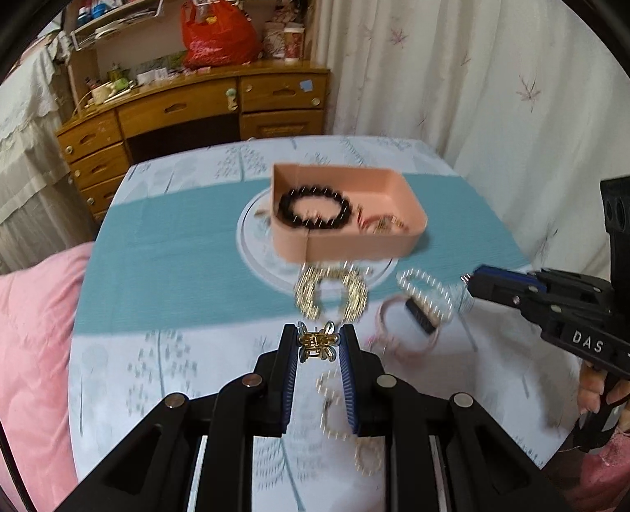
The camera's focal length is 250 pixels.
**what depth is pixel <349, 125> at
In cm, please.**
79.3

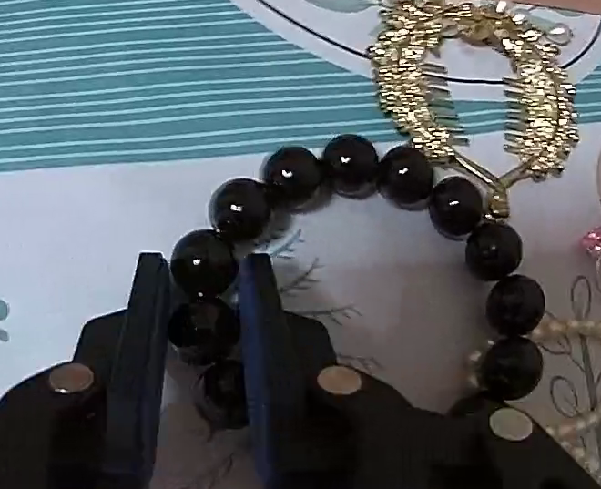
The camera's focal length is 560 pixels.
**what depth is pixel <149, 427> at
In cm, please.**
7.9

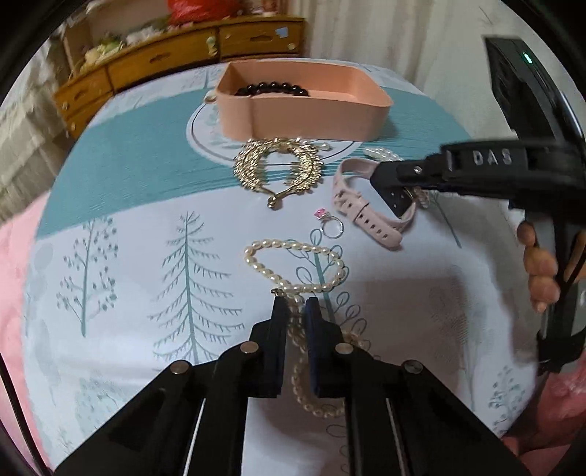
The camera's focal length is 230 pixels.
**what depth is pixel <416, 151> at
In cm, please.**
21.1

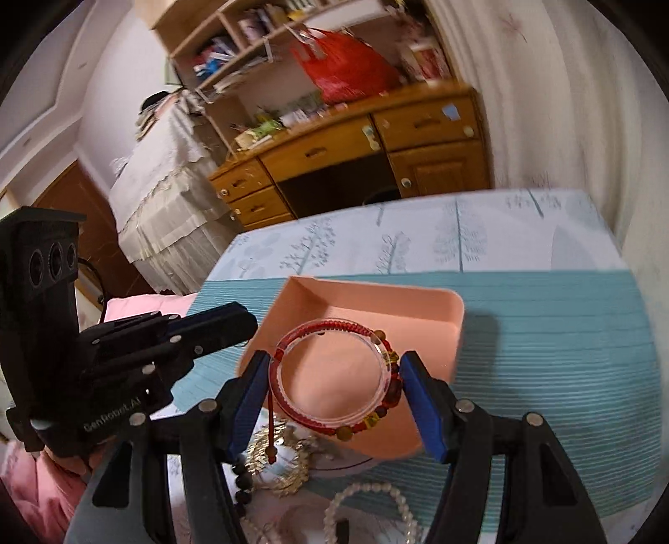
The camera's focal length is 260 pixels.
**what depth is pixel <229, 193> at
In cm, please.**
110.6

